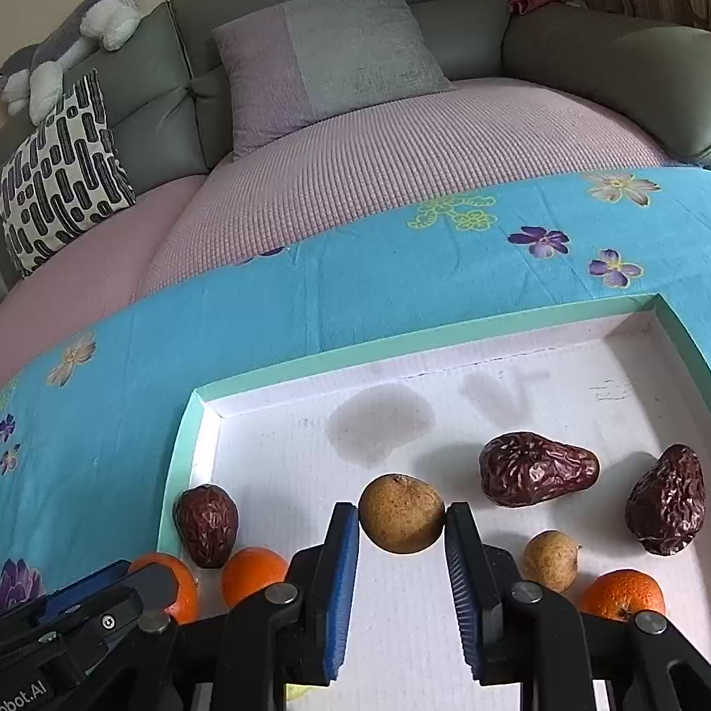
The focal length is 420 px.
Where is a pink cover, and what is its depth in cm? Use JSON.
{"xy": [370, 160], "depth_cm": 44.5}
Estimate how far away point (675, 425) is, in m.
0.189
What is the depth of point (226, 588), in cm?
17.0
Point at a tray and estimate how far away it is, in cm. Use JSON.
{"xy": [611, 378], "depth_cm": 21.5}
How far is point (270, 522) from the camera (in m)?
0.214
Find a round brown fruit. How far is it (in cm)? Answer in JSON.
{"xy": [400, 512], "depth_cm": 12.0}
